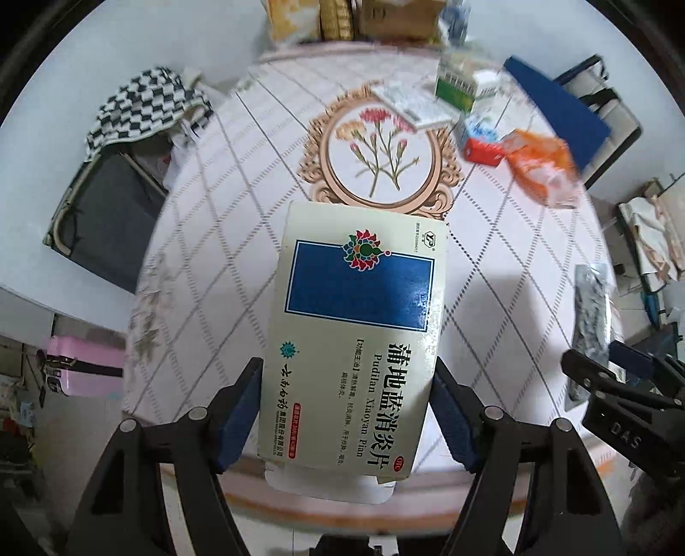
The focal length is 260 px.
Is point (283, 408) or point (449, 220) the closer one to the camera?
point (283, 408)

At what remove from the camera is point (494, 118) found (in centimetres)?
36.4

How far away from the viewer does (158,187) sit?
812 mm

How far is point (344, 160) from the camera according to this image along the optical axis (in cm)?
34.3

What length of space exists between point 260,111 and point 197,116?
20.64 inches

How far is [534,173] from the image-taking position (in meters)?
0.291

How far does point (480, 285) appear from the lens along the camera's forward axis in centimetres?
27.4

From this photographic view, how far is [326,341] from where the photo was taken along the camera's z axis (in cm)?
11.4

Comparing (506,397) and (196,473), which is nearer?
(196,473)

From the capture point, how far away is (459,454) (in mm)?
71

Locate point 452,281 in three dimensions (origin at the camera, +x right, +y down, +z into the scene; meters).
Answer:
(0.123, -0.010, 0.277)

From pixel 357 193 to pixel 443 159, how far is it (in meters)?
0.145

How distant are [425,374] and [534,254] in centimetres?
28.3

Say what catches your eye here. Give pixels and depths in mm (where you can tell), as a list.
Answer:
- checkered cloth (146, 107)
- round table (223, 240): 322 mm
- pink case (84, 370)

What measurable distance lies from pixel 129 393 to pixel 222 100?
99.3 centimetres

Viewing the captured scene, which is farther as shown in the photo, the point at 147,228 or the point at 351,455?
the point at 147,228

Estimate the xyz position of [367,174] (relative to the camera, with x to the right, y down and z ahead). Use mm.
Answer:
(34, -156, 332)

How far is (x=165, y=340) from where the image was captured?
286 millimetres
